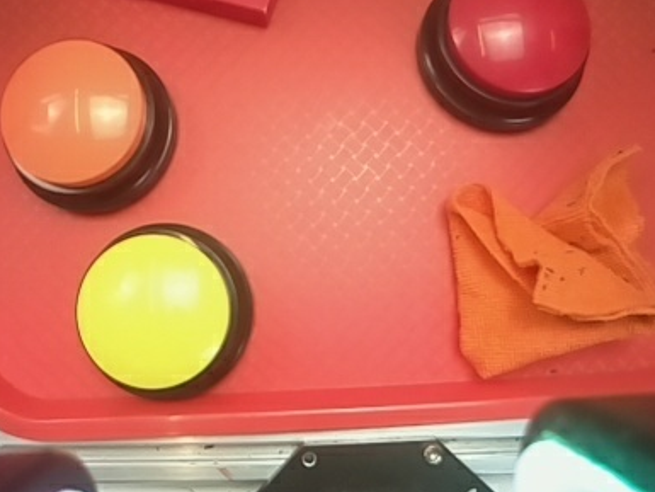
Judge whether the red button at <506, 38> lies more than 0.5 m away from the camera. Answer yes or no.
No
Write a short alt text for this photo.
Three round domed buttons and a crumpled orange cloth on a red tray, seen from above.
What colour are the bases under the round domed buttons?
Black
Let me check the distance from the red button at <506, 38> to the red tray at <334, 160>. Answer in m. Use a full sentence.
The red tray at <334, 160> lies at a distance from the red button at <506, 38> of about 0.104 m.
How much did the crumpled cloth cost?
The photo can't show what the cloth cost.
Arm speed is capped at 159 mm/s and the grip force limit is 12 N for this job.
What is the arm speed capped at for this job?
159 mm/s
